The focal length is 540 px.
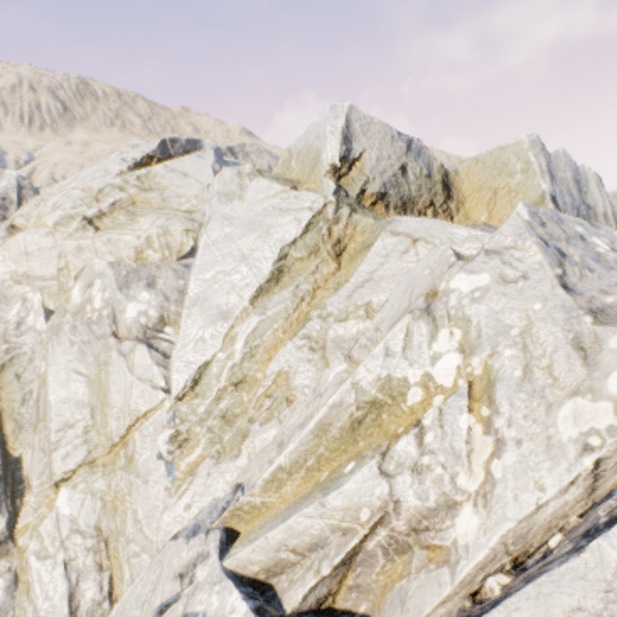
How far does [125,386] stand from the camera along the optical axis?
16.9 metres

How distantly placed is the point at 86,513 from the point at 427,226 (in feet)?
43.2

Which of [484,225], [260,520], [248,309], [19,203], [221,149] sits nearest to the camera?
[260,520]

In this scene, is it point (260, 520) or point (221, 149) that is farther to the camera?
point (221, 149)

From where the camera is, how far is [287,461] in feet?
30.5

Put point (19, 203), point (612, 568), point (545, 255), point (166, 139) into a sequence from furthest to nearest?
point (166, 139) > point (19, 203) > point (545, 255) > point (612, 568)

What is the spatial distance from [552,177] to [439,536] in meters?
14.9

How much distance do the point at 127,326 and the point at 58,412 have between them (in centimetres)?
376

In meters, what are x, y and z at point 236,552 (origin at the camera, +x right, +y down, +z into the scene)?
(-1.20, 4.09, 8.63)

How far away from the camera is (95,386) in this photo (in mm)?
18004

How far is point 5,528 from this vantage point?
19351mm

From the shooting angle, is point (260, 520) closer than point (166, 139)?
Yes

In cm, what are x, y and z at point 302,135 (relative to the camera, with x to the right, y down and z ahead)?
(-16, -586, 1968)

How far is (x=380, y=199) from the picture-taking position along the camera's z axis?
1787 cm

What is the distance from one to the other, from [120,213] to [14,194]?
6702 millimetres

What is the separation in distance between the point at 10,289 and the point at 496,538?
2362 cm

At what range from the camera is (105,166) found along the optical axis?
90.0 feet

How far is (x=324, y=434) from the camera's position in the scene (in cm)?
898

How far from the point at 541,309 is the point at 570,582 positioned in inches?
156

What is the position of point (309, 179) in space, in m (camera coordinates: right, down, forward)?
(0.06, -4.09, 18.28)

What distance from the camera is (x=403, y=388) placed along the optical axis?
27.9ft

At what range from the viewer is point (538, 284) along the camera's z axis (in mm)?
8384

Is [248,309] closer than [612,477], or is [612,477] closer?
[612,477]
